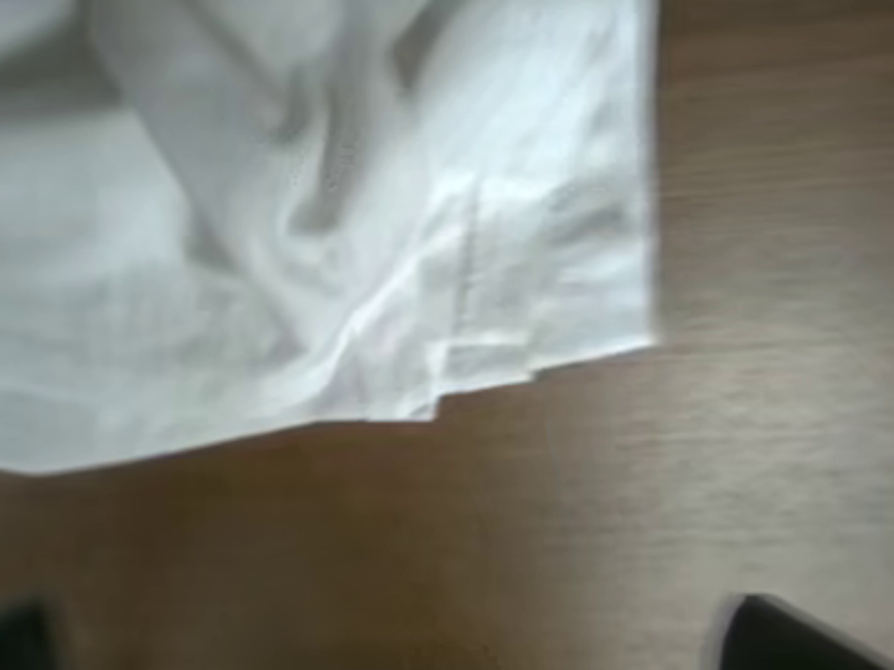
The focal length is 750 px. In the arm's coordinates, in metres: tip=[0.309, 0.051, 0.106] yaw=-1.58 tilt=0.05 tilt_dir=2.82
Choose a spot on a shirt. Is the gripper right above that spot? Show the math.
Shirt: at (116, 195)
Going straight down, the gripper lands at: (397, 283)
Error right in the picture ≈ -0.071 m
Error up in the picture ≈ 0.022 m
Picture right, in the arm's axes = (cos(yaw), sin(yaw)) = (cos(-1.58), sin(-1.58)) = (-0.009, -1.000)
Picture up, in the arm's axes = (-sin(yaw), cos(yaw)) = (1.000, -0.009)
Move = error right · picture right + error up · picture up = -0.071 · (-0.009, -1.000) + 0.022 · (1.000, -0.009) = (0.023, 0.071) m
Goal = tip + move = (0.309, 0.051) + (0.023, 0.071) = (0.332, 0.122) m
Distance to move = √(0.023² + 0.071²) = 0.075 m
Lined up (within 0.02 m)? 0.075 ≥ 0.02, so no
